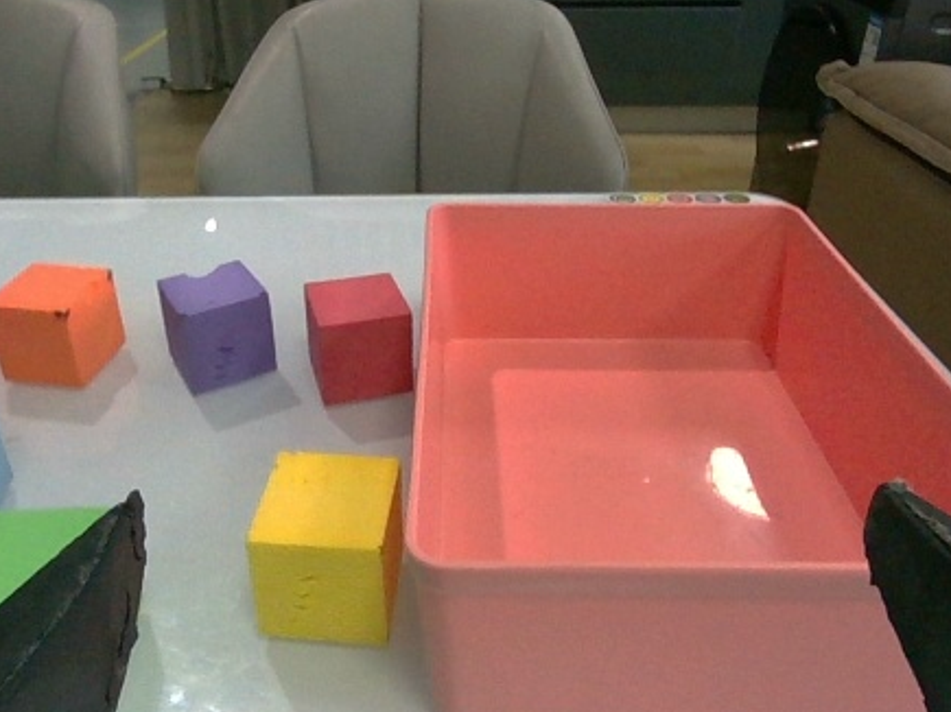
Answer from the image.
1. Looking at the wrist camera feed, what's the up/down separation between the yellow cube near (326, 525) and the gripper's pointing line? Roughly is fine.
Moving 20 cm down aligns it.
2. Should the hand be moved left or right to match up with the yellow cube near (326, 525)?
Left for the yellow cube near (326, 525).
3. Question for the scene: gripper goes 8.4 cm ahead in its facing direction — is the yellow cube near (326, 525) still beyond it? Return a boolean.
True
